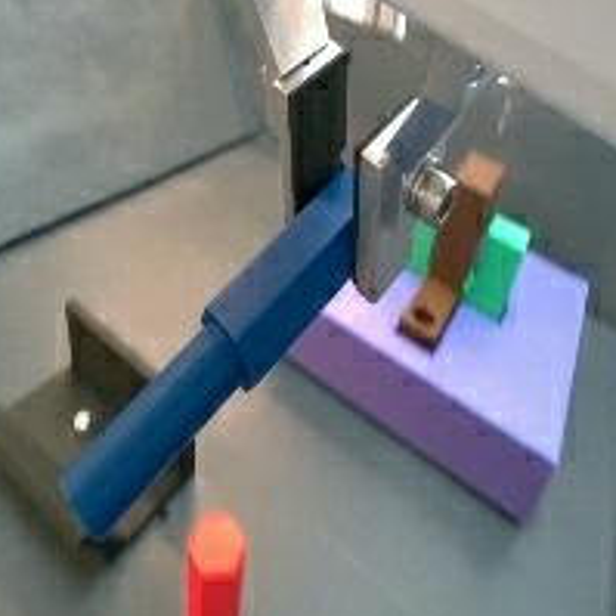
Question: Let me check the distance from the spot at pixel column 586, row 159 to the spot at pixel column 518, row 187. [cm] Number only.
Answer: 7.3

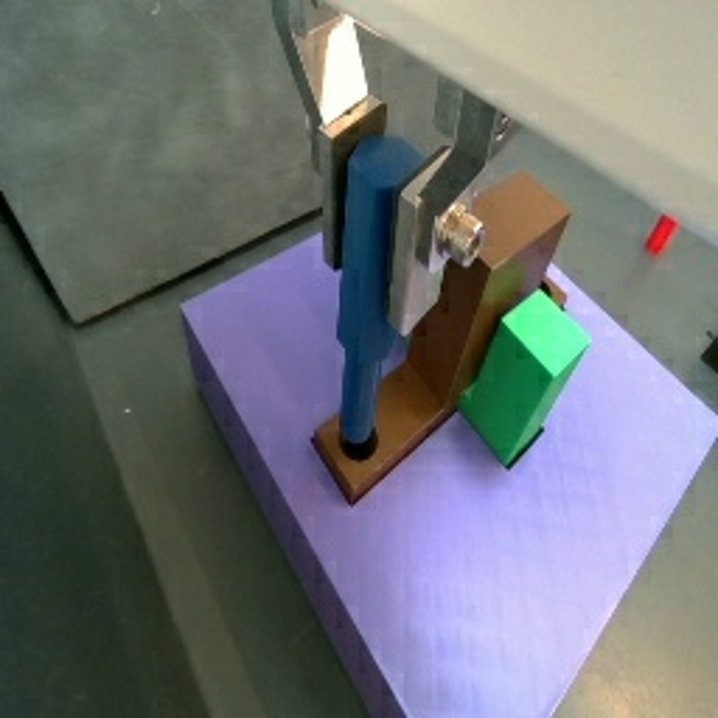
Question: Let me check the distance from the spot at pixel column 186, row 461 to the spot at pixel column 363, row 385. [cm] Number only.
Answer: 14.1

